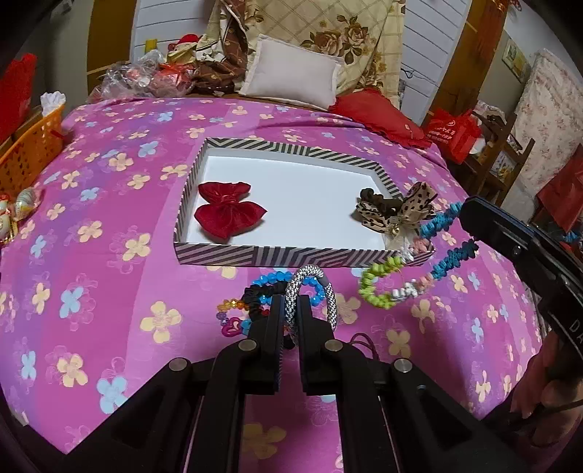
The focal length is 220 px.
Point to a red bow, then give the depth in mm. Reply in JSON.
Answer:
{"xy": [227, 213], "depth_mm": 246}

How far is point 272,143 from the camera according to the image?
0.352 meters

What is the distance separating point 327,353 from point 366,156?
1.736ft

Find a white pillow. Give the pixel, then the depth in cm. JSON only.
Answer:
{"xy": [291, 78], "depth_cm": 74.2}

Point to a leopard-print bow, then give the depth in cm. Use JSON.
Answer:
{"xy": [395, 210], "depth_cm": 31.4}

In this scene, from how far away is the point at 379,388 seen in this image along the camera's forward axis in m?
0.061

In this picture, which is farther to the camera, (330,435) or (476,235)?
(330,435)

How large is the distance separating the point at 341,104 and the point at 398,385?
95.4cm

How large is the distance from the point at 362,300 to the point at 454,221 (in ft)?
1.246

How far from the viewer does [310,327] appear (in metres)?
0.092

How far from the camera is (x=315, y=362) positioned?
0.073m

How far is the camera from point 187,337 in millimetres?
171

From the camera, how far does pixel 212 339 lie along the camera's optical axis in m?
0.177

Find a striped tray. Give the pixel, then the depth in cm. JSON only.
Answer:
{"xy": [277, 254], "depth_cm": 22.0}

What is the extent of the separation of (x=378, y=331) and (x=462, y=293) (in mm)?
199

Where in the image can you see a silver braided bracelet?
(309,280)

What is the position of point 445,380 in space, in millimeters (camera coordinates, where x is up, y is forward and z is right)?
(-165, 186, 187)

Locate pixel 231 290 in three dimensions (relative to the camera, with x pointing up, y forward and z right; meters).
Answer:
(-0.046, 0.212, -0.059)

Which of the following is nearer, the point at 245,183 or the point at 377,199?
the point at 245,183

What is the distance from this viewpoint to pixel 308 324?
0.311 feet

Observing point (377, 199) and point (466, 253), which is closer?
point (466, 253)

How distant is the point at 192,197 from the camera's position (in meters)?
0.262
